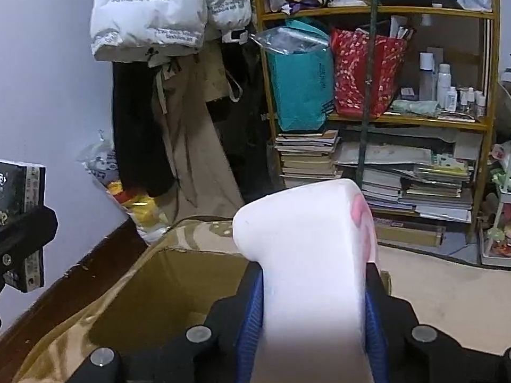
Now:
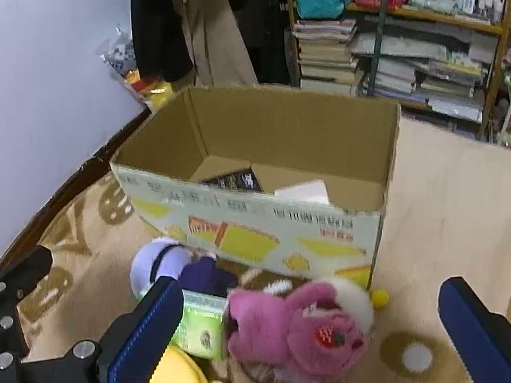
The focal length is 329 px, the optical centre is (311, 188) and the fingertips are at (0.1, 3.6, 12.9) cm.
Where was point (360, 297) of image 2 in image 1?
out of view
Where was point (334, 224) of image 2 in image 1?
out of view
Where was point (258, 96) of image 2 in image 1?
[236, 262]
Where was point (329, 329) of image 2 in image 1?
out of view
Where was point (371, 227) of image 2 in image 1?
out of view
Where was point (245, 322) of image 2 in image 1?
out of view
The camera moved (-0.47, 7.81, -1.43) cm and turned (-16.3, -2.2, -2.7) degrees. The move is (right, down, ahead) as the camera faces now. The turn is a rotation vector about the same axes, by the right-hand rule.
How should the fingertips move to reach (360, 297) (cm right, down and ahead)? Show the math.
In image 1: out of view, so can't triangulate
Depth ~ 24.9 cm
Right of the camera ~ 3.9 cm
Down from the camera ~ 8.7 cm
Offset = (right, down, depth) - fingertips = (3.9, 8.7, 24.9) - (0.1, 3.6, 12.9) = (3.8, 5.1, 12.0) cm
Would the fingertips close on that exact spot? no
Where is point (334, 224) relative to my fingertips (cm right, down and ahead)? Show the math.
In image 1: out of view, so can't triangulate
Depth ~ 22.4 cm
Right of the camera = (x - centre x) * depth / focal length = (334 - 311) * 22.4 / 329 = 1.6 cm
Down from the camera = (y - centre y) * depth / focal length = (224 - 188) * 22.4 / 329 = 2.5 cm
Offset = (right, down, depth) - fingertips = (1.6, 2.5, 22.4) - (0.1, 3.6, 12.9) = (1.5, -1.1, 9.5) cm
Would the fingertips close on that exact spot? no
